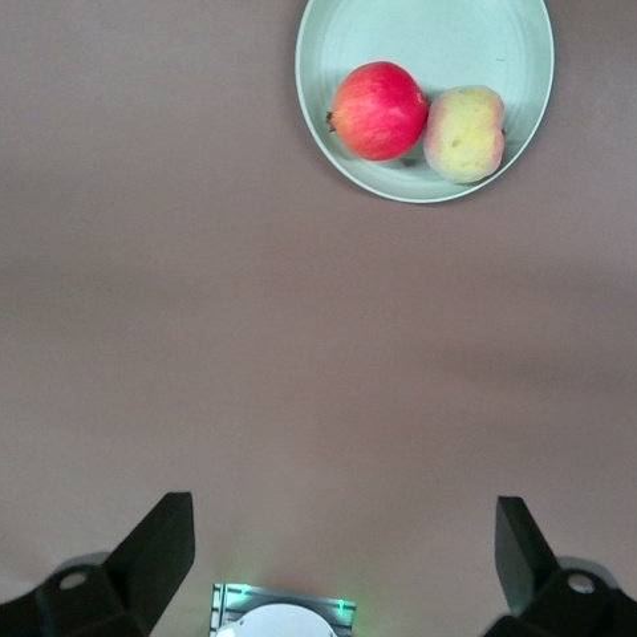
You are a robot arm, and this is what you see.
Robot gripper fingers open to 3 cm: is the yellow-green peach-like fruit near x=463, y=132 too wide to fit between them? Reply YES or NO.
YES
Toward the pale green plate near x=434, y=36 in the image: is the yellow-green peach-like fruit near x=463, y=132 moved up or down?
up
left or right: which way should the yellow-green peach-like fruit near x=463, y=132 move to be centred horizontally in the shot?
left
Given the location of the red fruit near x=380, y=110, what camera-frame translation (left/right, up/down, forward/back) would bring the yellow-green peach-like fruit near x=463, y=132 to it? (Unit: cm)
6.9 cm left / 1.6 cm up / 0.5 cm back
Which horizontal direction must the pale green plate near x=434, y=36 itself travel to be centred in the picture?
left
